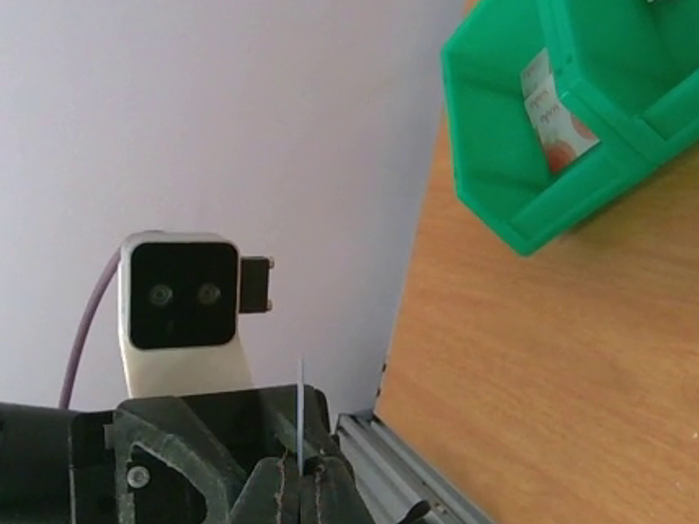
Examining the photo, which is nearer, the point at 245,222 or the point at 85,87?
the point at 85,87

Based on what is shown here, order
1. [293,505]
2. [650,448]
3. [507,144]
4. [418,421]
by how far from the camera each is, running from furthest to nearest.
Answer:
[418,421], [507,144], [650,448], [293,505]

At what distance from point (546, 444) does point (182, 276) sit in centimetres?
32.0

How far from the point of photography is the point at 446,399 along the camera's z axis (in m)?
0.579

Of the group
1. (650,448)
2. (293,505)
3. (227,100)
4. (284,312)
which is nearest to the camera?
(293,505)

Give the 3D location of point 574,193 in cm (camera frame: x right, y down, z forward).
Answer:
(13.9, -4.3, 41.3)

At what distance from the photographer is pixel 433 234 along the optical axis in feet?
2.135

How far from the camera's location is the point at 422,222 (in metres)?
0.676

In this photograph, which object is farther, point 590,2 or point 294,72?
point 294,72

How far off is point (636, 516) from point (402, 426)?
0.943 ft

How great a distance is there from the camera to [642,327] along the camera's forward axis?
0.397 m

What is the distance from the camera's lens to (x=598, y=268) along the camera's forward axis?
439 mm

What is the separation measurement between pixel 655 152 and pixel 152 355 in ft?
0.949

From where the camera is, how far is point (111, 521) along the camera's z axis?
0.218 metres

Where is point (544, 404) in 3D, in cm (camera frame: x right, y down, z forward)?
(13.6, 10.0, 46.3)

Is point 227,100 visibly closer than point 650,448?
No

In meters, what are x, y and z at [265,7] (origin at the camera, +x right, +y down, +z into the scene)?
(-0.089, -0.269, 0.672)

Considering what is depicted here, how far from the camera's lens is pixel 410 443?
2.046 feet

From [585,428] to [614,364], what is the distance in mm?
47

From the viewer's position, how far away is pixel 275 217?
2.328 feet

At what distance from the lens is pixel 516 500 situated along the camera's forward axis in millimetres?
473

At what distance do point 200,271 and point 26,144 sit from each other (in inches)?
18.45

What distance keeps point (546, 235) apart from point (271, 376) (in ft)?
1.314
